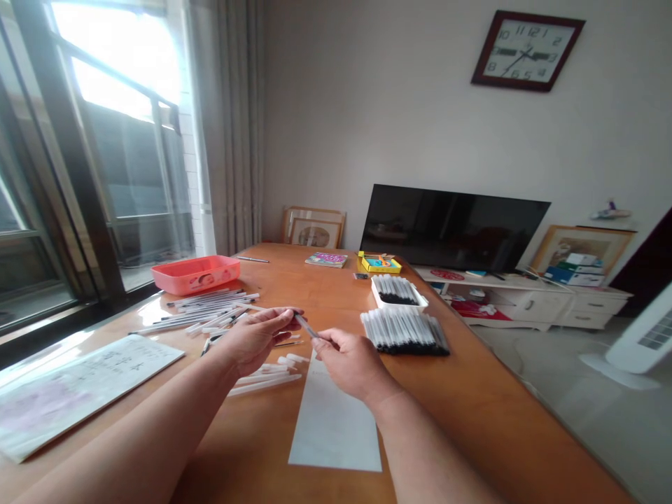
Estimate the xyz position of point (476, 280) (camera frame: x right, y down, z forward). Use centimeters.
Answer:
(111.1, 30.1, 175.3)

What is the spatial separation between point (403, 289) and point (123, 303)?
1.16m

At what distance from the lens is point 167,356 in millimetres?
375

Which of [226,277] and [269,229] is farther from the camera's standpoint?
[269,229]

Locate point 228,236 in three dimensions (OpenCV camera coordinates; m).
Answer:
(-0.609, -0.116, 1.271)

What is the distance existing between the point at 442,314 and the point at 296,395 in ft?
1.54

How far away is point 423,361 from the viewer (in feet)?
1.37

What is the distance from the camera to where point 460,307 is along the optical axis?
199.6cm

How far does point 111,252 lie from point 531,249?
9.304 feet

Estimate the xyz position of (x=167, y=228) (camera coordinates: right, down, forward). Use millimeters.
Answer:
(-972, -180, 1300)

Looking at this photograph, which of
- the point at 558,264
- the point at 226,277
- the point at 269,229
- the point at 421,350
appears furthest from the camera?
the point at 558,264

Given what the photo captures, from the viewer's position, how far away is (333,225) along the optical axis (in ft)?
6.04

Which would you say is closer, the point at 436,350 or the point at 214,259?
the point at 436,350

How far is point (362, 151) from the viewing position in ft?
6.82

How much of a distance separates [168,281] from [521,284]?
2393 millimetres

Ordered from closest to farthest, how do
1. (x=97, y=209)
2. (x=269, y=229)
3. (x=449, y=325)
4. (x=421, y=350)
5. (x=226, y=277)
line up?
(x=421, y=350) → (x=449, y=325) → (x=226, y=277) → (x=97, y=209) → (x=269, y=229)

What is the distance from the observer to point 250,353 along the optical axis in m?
0.28

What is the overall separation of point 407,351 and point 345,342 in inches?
8.09

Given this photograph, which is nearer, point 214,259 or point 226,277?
point 226,277

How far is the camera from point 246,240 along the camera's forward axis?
1.41 meters

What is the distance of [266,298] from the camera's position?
0.61m

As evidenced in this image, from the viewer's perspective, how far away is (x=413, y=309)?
530 mm

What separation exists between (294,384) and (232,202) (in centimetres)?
119.2
